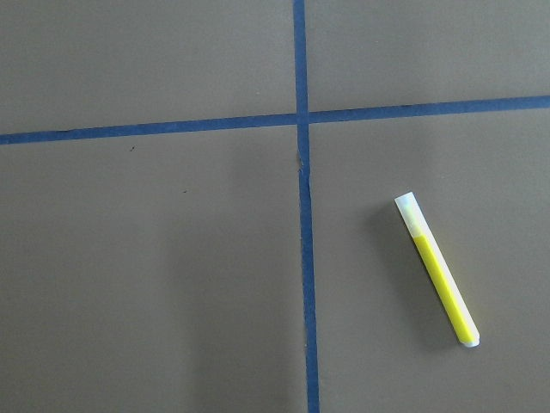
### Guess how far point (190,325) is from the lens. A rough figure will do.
36cm

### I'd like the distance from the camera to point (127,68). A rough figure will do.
37cm

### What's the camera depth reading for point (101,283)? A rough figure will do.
37cm

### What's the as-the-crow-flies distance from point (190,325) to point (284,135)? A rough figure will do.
19cm

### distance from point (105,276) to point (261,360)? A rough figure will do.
16cm

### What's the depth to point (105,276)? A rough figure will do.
37cm

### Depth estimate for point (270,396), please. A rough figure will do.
35cm

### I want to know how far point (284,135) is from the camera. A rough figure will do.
35cm

